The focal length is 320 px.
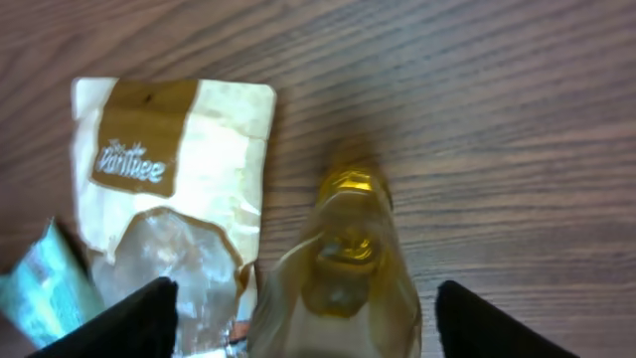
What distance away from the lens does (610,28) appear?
0.16 metres

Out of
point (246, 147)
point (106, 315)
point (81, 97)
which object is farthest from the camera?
point (81, 97)

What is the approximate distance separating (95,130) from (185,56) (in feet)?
0.23

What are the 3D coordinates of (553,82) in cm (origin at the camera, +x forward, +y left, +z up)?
(17.1, -12.8, 5.1)

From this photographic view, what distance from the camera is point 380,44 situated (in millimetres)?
182

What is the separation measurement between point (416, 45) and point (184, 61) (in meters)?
0.14

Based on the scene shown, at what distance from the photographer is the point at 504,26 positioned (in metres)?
0.17

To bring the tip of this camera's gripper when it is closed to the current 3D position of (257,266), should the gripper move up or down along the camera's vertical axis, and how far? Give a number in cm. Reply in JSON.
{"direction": "down", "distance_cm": 2.6}

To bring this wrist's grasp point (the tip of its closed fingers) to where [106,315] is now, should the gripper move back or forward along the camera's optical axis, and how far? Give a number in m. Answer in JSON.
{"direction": "back", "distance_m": 0.025}

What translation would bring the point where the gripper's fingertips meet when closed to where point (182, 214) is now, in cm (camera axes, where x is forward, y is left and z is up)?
(8.0, 7.2, 1.5)

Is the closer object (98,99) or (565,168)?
(565,168)

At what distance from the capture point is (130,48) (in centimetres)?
20.7

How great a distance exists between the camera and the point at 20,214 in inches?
9.67

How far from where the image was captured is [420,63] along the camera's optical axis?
18.0 centimetres

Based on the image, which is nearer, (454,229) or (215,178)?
(215,178)

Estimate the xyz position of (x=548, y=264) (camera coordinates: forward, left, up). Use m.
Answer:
(0.189, -0.138, -0.051)

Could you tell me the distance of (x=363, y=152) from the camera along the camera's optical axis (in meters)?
0.20

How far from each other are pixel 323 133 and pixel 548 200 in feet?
0.44

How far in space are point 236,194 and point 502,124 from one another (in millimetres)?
152

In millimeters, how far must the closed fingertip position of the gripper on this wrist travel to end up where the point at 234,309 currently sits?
124

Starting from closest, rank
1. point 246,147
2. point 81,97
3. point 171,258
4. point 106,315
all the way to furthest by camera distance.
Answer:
point 106,315
point 246,147
point 171,258
point 81,97

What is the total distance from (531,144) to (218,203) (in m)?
0.17

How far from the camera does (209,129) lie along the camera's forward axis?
163 millimetres

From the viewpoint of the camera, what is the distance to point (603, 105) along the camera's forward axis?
169 millimetres

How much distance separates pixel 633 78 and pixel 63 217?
0.37 meters

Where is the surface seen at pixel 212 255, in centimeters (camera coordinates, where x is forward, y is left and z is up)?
(18.8, 6.0, -4.5)

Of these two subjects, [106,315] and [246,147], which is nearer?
[106,315]
